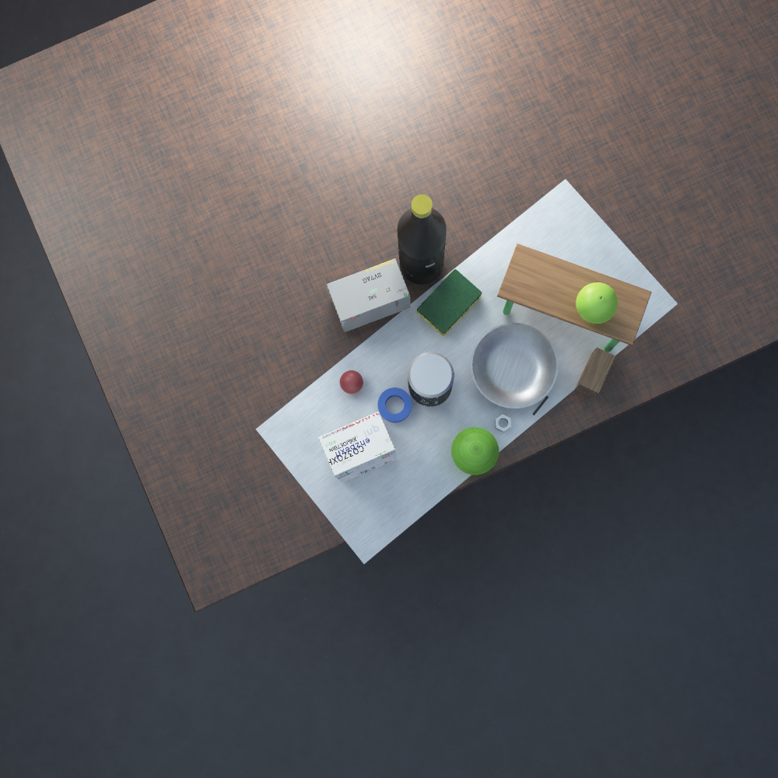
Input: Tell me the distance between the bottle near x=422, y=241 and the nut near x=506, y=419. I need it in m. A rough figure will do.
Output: 0.3
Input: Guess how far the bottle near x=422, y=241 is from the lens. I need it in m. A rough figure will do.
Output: 1.5
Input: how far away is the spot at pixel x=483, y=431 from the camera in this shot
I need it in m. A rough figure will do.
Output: 1.6
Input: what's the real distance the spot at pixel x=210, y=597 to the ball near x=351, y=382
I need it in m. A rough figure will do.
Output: 0.4
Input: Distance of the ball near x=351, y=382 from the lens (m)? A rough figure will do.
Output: 1.7
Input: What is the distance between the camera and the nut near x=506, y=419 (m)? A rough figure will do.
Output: 1.7
